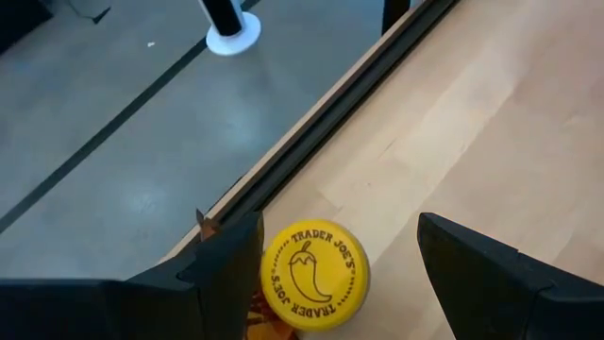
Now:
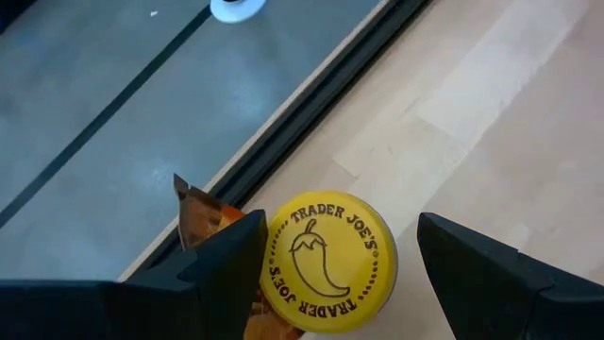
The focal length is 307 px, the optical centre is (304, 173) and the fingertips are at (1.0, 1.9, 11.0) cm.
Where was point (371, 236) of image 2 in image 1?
[351, 258]
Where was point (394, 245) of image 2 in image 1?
[368, 265]
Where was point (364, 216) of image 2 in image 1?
[347, 242]
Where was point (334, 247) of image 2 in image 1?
[322, 264]
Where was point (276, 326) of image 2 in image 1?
[274, 334]
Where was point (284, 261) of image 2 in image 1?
[283, 271]
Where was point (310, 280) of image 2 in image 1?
[302, 288]
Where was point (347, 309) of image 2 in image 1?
[328, 312]
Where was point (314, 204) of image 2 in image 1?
[310, 229]
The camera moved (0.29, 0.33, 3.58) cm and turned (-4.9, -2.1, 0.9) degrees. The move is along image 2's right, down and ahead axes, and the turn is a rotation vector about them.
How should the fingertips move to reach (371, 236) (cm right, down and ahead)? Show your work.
Same point in image 1: (351, 258)
Lens distortion: small
Without the rotation = (351, 258) rotated by (4.9, 2.1, -0.9) degrees = (363, 230)
Disparity in x = 363 − 371 = -8 px, too small to triangulate
Depth by eye ≈ 9.9 cm
Right of the camera = (x − centre x) × depth ÷ focal length = (371 − 304) × 9.9 ÷ 307 = 2.2 cm
Down from the camera = (y − centre y) × depth ÷ focal length = (236 − 173) × 9.9 ÷ 307 = 2.0 cm
Offset = (right, down, depth) − fingertips = (2.2, 2.0, 9.9) − (1.0, 1.9, 11.0) = (1.2, 0.1, -1.1) cm
If I closed now, would that point be between the fingertips? yes
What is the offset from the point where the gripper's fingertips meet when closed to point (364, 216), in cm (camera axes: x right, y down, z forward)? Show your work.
Same point in image 1: (347, 242)
Lens distortion: small
Without the rotation = (347, 242) rotated by (4.9, 2.1, -0.9) degrees = (359, 214)
Disparity in x = 359 − 364 = -5 px, too small to triangulate
Depth by eye ≈ 10.1 cm
Right of the camera = (x − centre x) × depth ÷ focal length = (364 − 304) × 10.1 ÷ 307 = 2.0 cm
Down from the camera = (y − centre y) × depth ÷ focal length = (216 − 173) × 10.1 ÷ 307 = 1.4 cm
Offset = (right, down, depth) − fingertips = (2.0, 1.4, 10.1) − (1.0, 1.9, 11.0) = (1.0, -0.5, -0.9) cm
If I closed now, would that point be between the fingertips? yes
